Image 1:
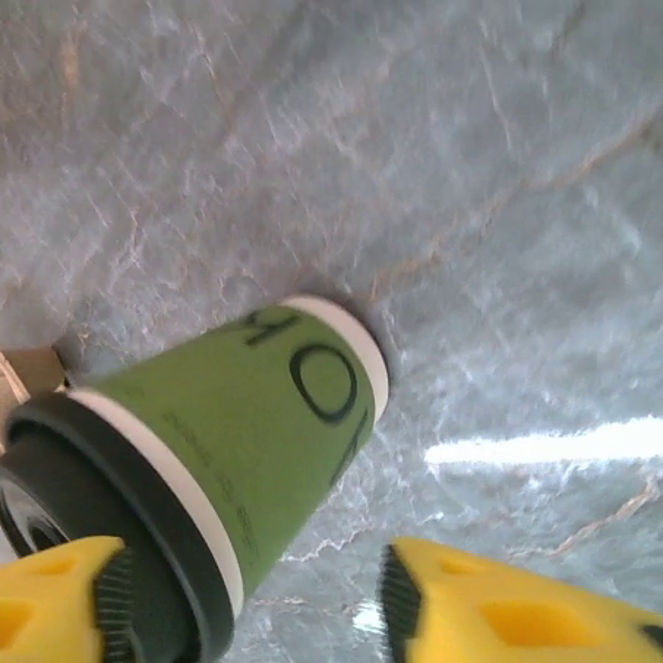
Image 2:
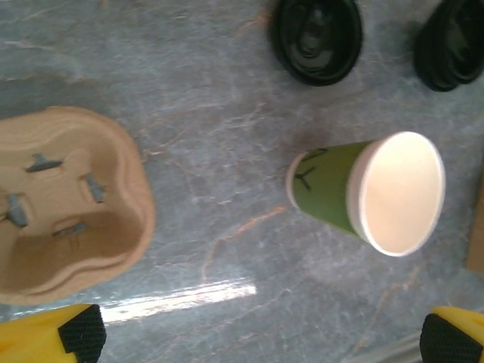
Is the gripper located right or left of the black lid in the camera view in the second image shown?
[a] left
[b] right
[a]
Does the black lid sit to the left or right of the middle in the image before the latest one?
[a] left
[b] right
[a]
